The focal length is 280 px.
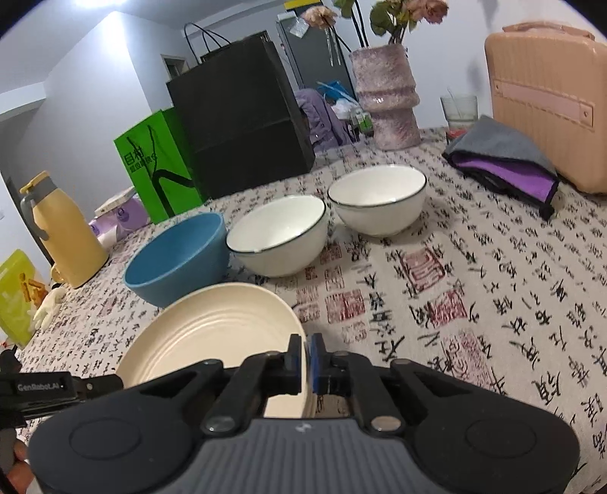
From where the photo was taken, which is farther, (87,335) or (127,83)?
(127,83)

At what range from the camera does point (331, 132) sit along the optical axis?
1.17m

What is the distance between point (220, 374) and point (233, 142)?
597 millimetres

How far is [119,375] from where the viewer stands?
0.704 feet

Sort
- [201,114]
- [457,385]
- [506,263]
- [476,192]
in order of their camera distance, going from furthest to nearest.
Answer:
[201,114], [476,192], [506,263], [457,385]

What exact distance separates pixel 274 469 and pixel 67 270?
0.79 meters

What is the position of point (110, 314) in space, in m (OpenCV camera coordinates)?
(-0.333, 0.069, 0.399)

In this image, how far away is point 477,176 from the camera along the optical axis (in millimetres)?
345

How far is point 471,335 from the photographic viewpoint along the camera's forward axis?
0.610 feet

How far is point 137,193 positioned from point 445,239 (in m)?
0.79

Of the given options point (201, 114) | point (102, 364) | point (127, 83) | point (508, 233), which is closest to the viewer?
point (508, 233)

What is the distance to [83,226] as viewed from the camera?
1.850 ft

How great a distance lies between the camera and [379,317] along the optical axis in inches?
9.21

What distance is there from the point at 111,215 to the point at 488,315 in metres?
0.92

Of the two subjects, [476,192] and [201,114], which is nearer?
[476,192]

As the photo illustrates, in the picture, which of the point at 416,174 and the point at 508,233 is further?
the point at 416,174

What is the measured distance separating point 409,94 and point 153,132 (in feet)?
1.97

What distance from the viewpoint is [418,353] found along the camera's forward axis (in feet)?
0.65

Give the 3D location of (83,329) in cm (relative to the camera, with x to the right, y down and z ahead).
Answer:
(-40.6, 10.0, 39.4)

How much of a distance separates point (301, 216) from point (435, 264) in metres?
0.17

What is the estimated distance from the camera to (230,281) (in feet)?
1.16

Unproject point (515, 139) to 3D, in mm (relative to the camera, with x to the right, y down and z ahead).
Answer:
(316, -202, 296)

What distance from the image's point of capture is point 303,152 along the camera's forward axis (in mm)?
576
